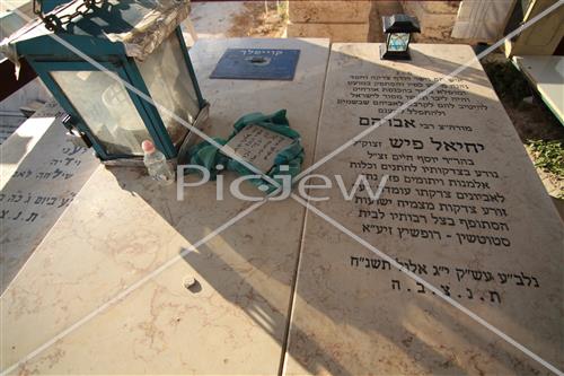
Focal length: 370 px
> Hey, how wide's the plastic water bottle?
56 mm
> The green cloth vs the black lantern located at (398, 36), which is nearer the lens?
The green cloth
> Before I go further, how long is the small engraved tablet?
181 mm
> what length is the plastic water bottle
130 mm
